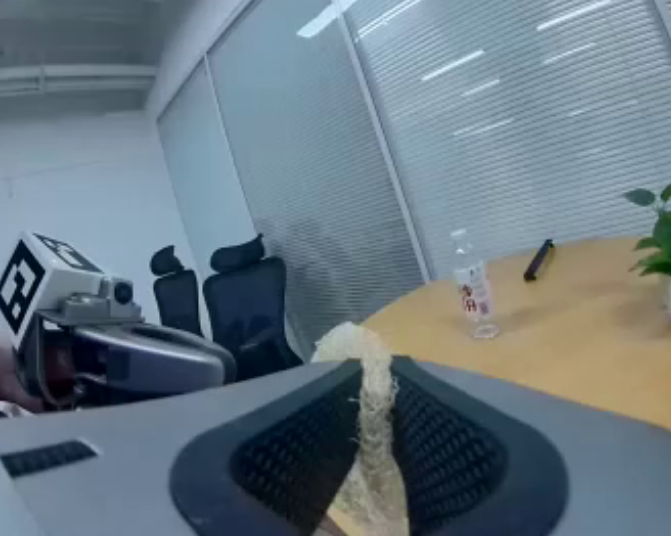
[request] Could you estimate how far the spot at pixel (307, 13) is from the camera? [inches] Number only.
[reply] 48.1
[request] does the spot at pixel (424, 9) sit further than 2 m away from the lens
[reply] no
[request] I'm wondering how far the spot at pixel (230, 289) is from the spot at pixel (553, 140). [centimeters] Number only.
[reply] 163.0
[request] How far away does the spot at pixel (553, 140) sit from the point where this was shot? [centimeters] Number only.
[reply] 79.6
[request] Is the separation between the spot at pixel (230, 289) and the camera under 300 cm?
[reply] yes
